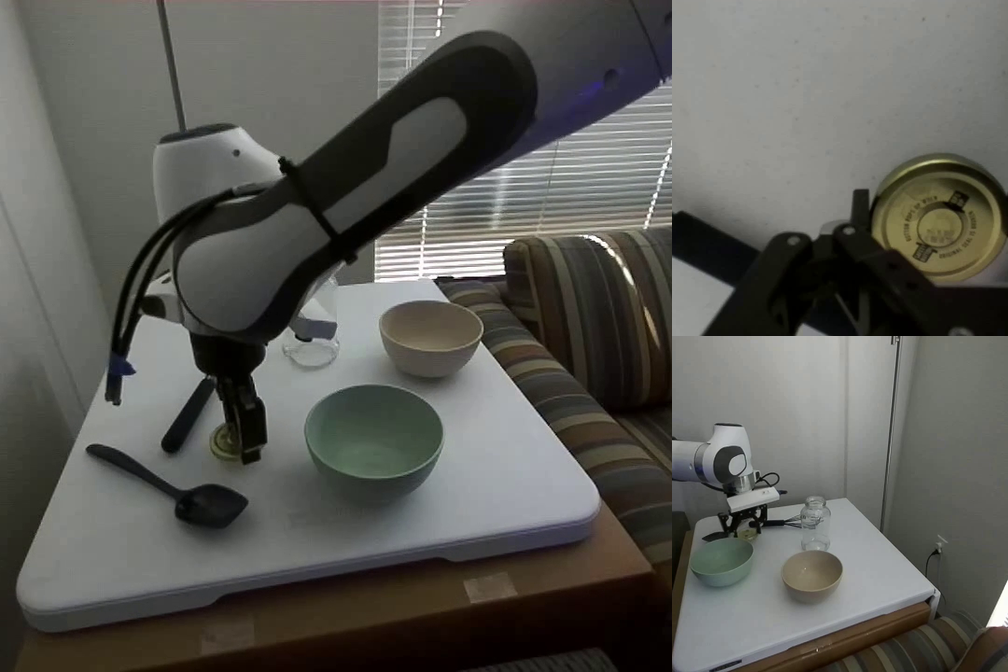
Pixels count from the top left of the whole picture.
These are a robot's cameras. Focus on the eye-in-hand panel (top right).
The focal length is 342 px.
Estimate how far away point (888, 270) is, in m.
0.093
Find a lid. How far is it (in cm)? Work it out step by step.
Location: (941, 225)
Endpoints: (888, 175), (998, 253)
Apparent size = √((998 - 888)² + (253 - 175)²) = 135 px
Real size ≈ 6.8 cm
Distance = focal length × real size / apparent size = 342 × 6.8 / 135 = 17.2 cm
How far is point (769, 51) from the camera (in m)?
0.158
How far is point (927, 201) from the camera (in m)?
0.166
